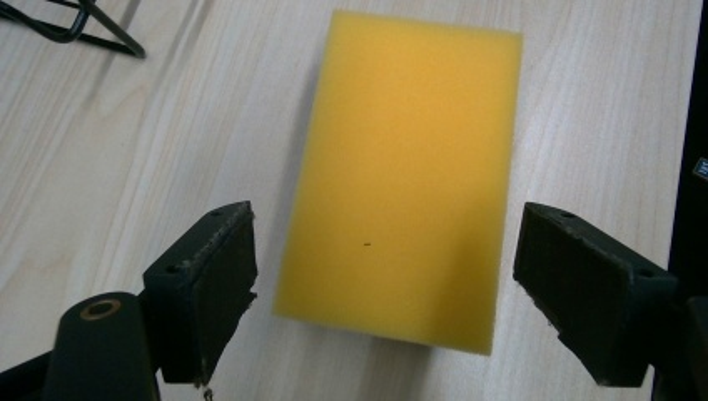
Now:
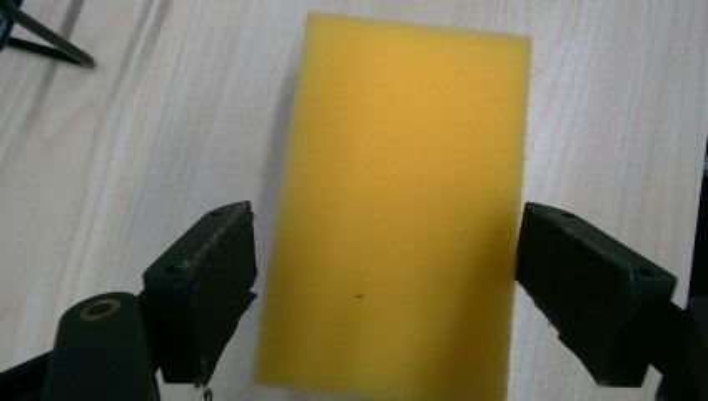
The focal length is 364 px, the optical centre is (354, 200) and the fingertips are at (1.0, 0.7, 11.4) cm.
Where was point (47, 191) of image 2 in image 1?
[99, 160]
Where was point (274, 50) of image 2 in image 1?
[299, 46]
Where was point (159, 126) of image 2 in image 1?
[197, 107]
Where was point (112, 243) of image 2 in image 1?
[152, 206]
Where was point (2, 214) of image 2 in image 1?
[61, 179]
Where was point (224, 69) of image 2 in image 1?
[255, 60]
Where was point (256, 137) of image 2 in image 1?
[280, 119]
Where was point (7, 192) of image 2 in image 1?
[66, 161]
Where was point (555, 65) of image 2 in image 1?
[546, 63]
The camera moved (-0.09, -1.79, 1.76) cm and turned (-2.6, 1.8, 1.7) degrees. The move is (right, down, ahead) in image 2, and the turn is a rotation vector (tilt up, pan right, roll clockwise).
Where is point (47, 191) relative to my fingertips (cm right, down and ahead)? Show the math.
Match in image 1: (99, 160)
Lens distortion: small
Corrected for the turn = (99, 160) rotated by (2.6, -1.8, -1.7) degrees = (79, 150)
Shift in y = 150 − 191 = -41 px
Pixels from centre = 150 − 200 = -50 px
Depth = (focal length × move down − pixels from centre × move ahead) ÷ shift = (364 × (-1.79) − (-50) × 1.76) ÷ (-41) = (-651.56 − (-88)) ÷ (-41) = -563.56 ÷ (-41) = 13.7 cm
Right of the camera ≈ -11.7 cm
Down from the camera ≈ -0.4 cm
From the fingertips = (right, down, depth) − fingertips = (-11.7, -0.4, 13.7) − (1.0, 0.7, 11.4) = (-12.7, -1.1, 2.3) cm
If I closed now, would that point be between the fingertips? no
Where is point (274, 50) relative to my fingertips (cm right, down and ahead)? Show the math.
Match in image 1: (299, 46)
Lens distortion: small
Corrected for the turn = (299, 46) rotated by (2.6, -1.8, -1.7) degrees = (281, 27)
Shift in y = 27 − 50 = -23 px
Pixels from centre = 27 − 200 = -173 px
Depth = (focal length × move down − pixels from centre × move ahead) ÷ shift = (364 × (-1.79) − (-173) × 1.76) ÷ (-23) = (-651.56 − (-304.48)) ÷ (-23) = -347.08 ÷ (-23) = 15.1 cm
Right of the camera = (x − centre x) × depth ÷ focal length = (274 − 354) × 15.1 ÷ 364 = -3.3 cm
Down from the camera = (y − centre y) × depth ÷ focal length = (50 − 200) × 15.1 ÷ 364 = -6.2 cm
From the fingertips = (right, down, depth) − fingertips = (-3.3, -6.2, 15.1) − (1.0, 0.7, 11.4) = (-4.3, -6.9, 3.7) cm
If I closed now, would that point be between the fingertips? no
